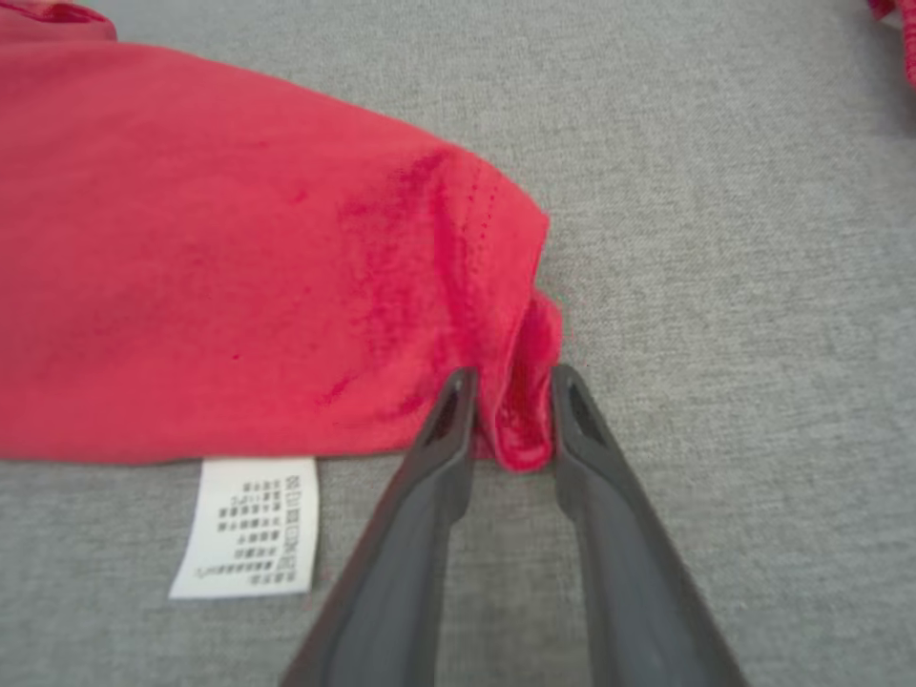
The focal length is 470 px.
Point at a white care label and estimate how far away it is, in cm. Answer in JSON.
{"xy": [252, 527], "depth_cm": 9.5}
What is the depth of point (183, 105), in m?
0.114
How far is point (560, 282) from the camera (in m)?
0.115
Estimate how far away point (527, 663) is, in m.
0.083
